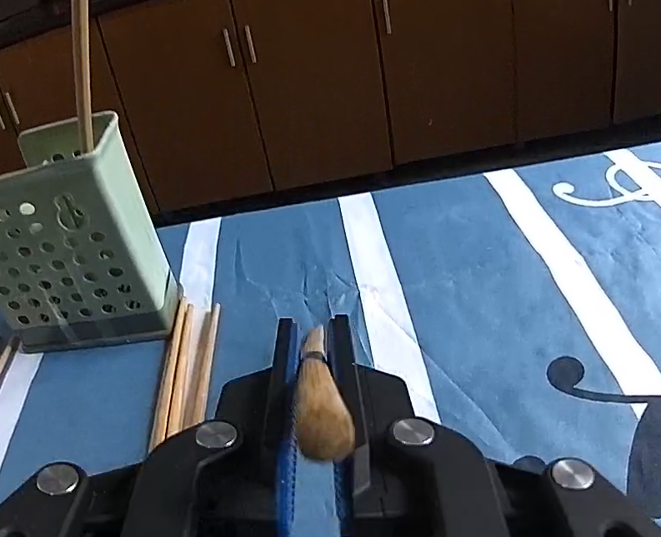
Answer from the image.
<question>Out of pixel 202,395 and pixel 189,163, which is closer in?
a) pixel 189,163
b) pixel 202,395</question>
<answer>b) pixel 202,395</answer>
<question>Out of pixel 129,48 and pixel 473,106, which is closer in?
a) pixel 129,48
b) pixel 473,106</question>
<answer>a) pixel 129,48</answer>
<question>Find the distance between pixel 118,109 and the camera.
a) 1.38 m
b) 0.92 m</question>
<answer>a) 1.38 m</answer>
<question>Looking at this photo, what's the depth of pixel 403,72?
a) 1.99 m
b) 2.83 m
c) 4.02 m
d) 1.40 m</question>
<answer>d) 1.40 m</answer>
<question>What is the depth value of pixel 427,113?
a) 0.35 m
b) 1.49 m
c) 0.72 m
d) 3.10 m</question>
<answer>b) 1.49 m</answer>
